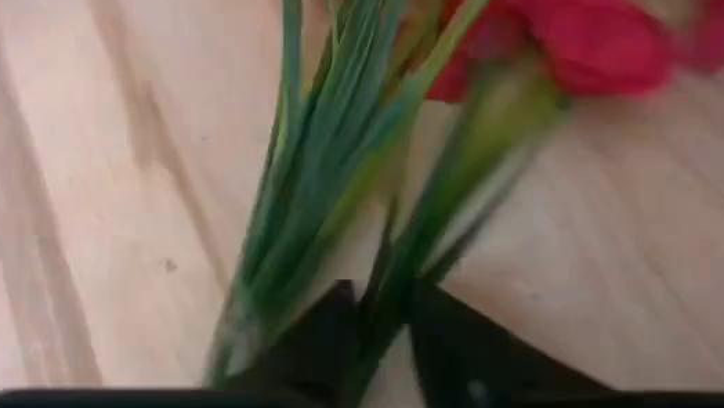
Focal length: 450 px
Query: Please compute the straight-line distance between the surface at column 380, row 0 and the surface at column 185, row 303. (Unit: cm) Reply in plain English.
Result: The actual distance between the surface at column 380, row 0 and the surface at column 185, row 303 is close to 9.1 cm.
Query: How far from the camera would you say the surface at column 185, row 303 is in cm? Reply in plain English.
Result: In camera coordinates, the surface at column 185, row 303 has a depth of 10.9 cm.
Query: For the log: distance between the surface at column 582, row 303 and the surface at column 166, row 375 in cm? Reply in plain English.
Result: The 3D distance between the surface at column 582, row 303 and the surface at column 166, row 375 comes to 9.7 cm.
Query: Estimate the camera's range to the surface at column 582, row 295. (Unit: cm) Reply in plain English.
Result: The depth of the surface at column 582, row 295 is 9.3 cm.
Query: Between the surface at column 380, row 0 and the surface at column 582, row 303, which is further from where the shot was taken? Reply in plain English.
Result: Of the two, the surface at column 582, row 303 and the surface at column 380, row 0, the farther is the surface at column 380, row 0.
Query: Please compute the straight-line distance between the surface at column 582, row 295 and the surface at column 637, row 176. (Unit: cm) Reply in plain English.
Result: The surface at column 582, row 295 and the surface at column 637, row 176 sit about 2.8 cm from each other.
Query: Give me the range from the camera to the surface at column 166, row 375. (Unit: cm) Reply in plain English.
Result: The surface at column 166, row 375 appears at a camera distance of 10.6 cm.
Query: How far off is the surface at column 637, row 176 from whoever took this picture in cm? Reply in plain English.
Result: Seen from the camera, the surface at column 637, row 176 lies at a depth of 9.8 cm.
